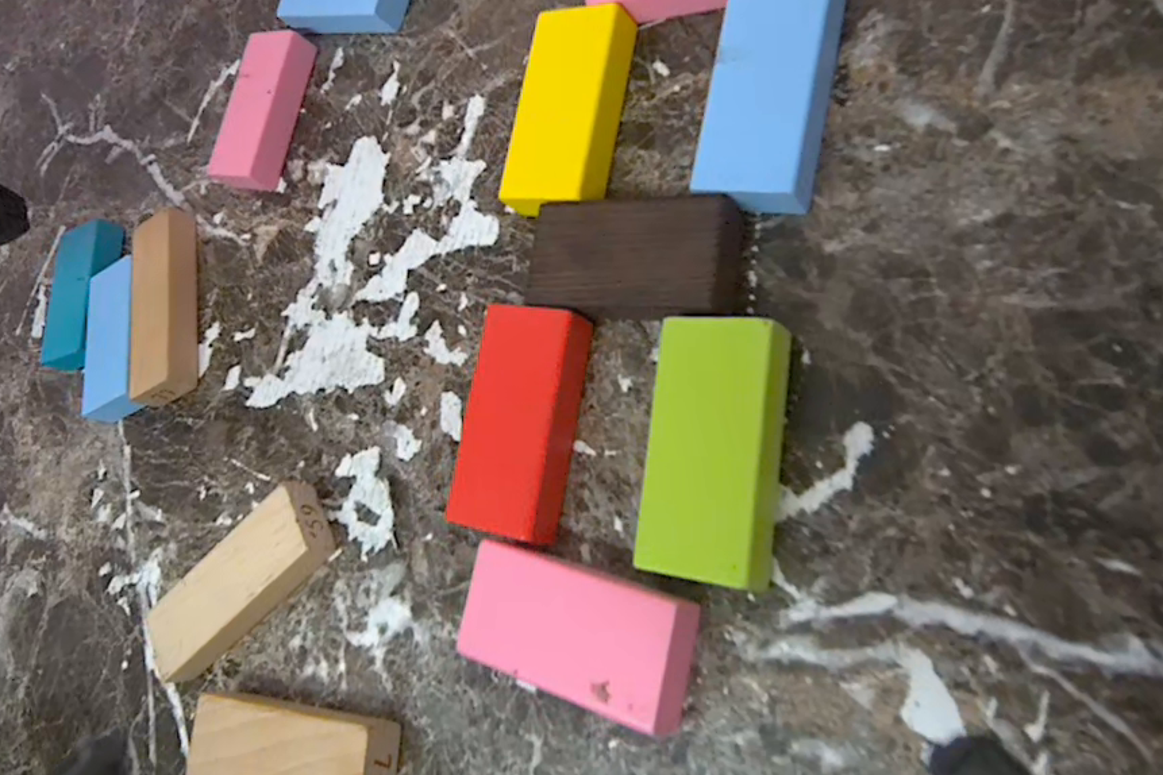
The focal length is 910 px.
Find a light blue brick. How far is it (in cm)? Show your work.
Location: (786, 11)
Opposite edges: (712, 75), (829, 96)
Size in the image = √((829 − 712)² + (96 − 75)²) = 119 px
True size ≈ 3.2 cm
Depth = focal length × true size ÷ size in the image = 910 × 3.2 ÷ 119 = 24.5 cm
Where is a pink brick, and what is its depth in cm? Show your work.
Location: (570, 629)
Opposite edges: (466, 600), (688, 674)
Size in the image = √((688 − 466)² + (674 − 600)²) = 234 px
True size ≈ 6.2 cm
Depth = focal length × true size ÷ size in the image = 910 × 6.2 ÷ 234 = 24.1 cm
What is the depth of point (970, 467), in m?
0.202
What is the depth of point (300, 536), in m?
0.291
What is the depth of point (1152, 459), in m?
0.185
